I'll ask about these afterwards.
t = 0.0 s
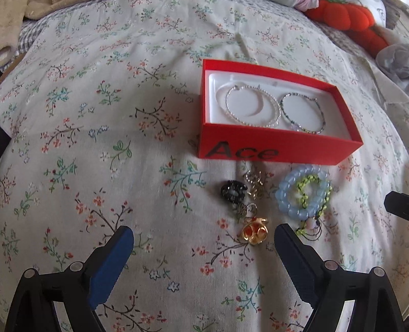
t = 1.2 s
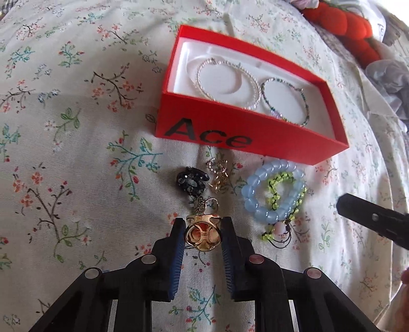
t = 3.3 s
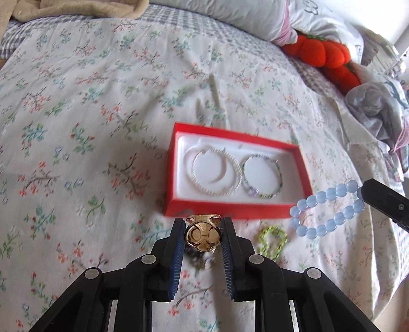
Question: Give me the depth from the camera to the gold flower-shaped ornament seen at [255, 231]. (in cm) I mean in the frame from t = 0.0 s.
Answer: 16.7 cm

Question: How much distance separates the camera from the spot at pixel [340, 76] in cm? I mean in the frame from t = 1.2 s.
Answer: 37.9 cm

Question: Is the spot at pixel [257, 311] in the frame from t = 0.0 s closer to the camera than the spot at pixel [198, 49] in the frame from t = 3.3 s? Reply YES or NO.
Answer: YES

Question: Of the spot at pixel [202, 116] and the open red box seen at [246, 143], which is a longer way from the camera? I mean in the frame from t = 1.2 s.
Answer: the open red box seen at [246, 143]

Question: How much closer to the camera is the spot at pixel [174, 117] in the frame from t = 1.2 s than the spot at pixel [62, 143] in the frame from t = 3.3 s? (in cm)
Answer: 6.8 cm

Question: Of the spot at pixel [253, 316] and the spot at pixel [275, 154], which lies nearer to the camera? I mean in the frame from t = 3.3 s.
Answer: the spot at pixel [253, 316]

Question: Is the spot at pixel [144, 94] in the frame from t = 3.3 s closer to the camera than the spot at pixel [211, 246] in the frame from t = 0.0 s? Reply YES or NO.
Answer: NO

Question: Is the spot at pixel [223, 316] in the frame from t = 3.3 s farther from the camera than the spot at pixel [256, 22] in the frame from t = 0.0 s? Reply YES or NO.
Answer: NO

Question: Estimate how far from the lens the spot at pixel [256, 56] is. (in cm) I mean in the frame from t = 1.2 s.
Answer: 16.2 cm

